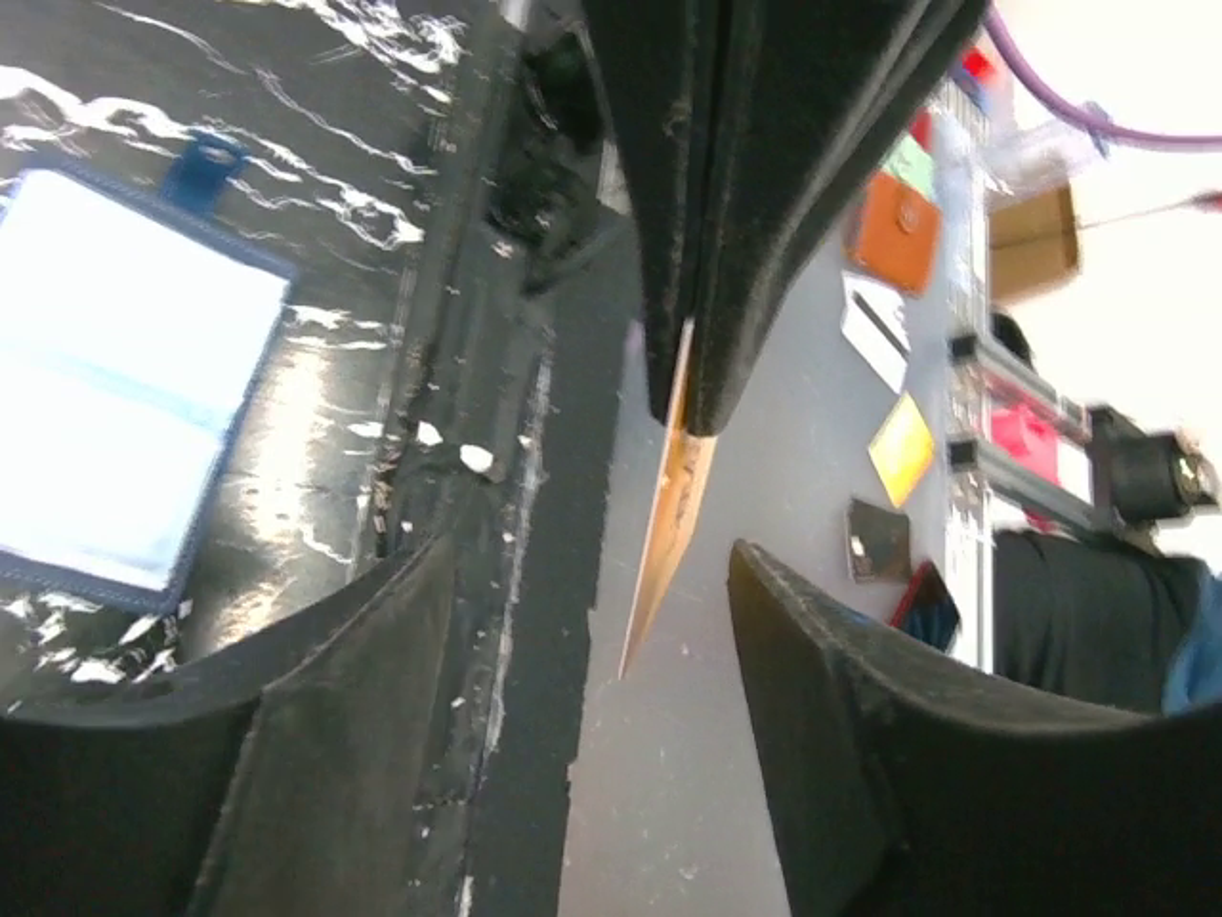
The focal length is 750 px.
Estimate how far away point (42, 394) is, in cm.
27.1
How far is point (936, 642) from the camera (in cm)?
62.3
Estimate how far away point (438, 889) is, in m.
0.344
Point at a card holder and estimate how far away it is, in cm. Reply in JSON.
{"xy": [134, 344], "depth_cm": 29.0}
